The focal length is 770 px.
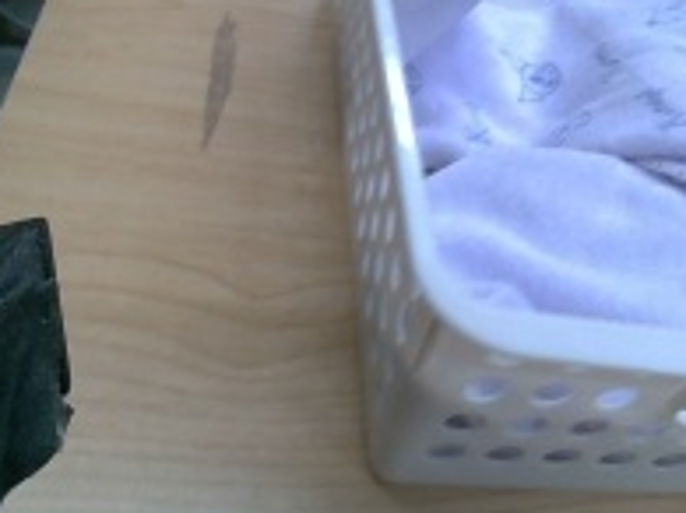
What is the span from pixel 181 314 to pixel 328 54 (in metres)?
0.154

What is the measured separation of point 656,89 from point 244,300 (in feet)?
0.466

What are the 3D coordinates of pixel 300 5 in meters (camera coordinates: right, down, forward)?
(-0.019, -0.117, 0.352)

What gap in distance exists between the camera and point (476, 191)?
20.8 centimetres

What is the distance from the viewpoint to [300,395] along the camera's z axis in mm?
214

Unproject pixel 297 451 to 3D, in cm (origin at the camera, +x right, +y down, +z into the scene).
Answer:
(-1.2, 5.1, 20.3)

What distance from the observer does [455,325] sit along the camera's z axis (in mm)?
136

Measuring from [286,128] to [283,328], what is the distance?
0.094 metres

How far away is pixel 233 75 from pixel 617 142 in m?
0.156

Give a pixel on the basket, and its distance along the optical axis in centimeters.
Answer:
[392,166], 17.3 centimeters

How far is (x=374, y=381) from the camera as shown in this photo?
0.201 m

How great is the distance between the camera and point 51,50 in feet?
0.968

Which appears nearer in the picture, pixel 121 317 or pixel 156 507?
pixel 156 507

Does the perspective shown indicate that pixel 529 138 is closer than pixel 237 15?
Yes

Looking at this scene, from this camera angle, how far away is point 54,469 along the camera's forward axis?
187mm

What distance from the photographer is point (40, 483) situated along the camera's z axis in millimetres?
185

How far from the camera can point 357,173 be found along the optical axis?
24.7 cm

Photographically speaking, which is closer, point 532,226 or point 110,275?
point 532,226
